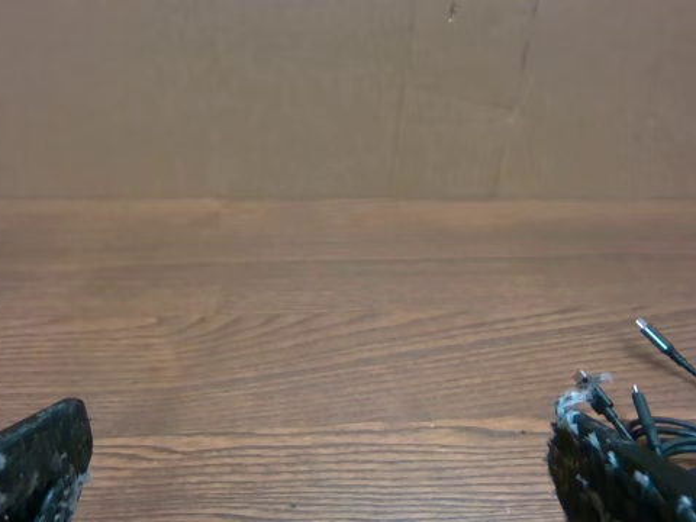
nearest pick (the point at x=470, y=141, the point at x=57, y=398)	The point at x=57, y=398.
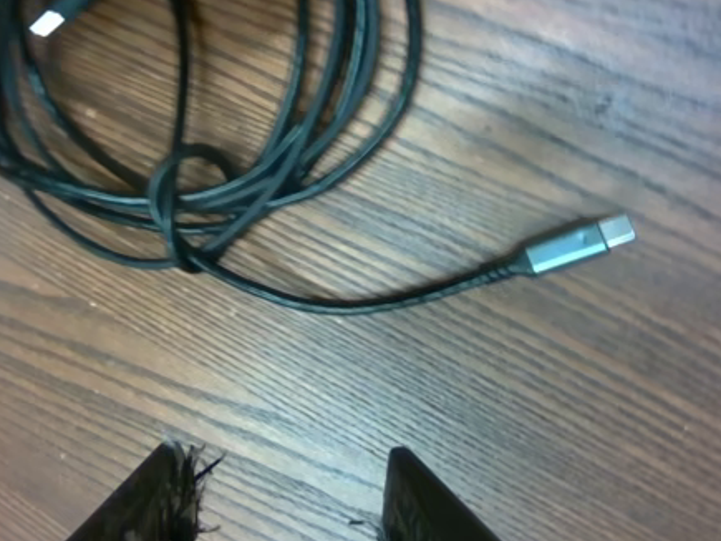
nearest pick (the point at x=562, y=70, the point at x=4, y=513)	The point at x=562, y=70.
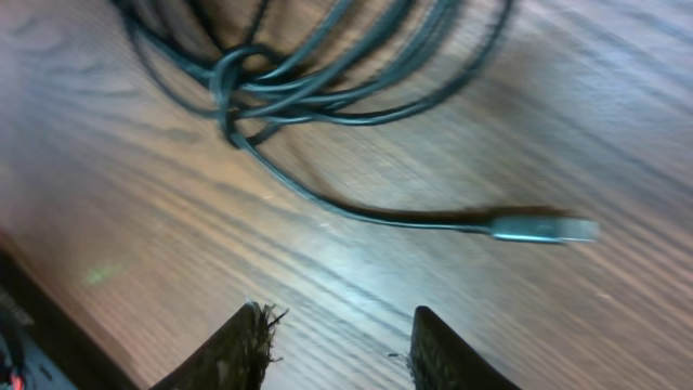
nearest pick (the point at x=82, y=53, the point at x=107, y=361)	The point at x=82, y=53.
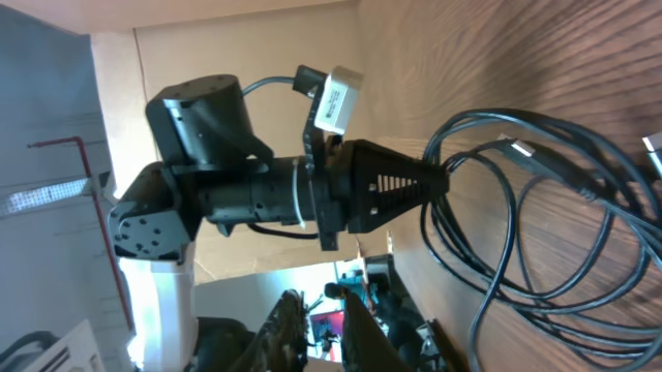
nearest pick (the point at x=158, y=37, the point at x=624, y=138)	The point at x=624, y=138.
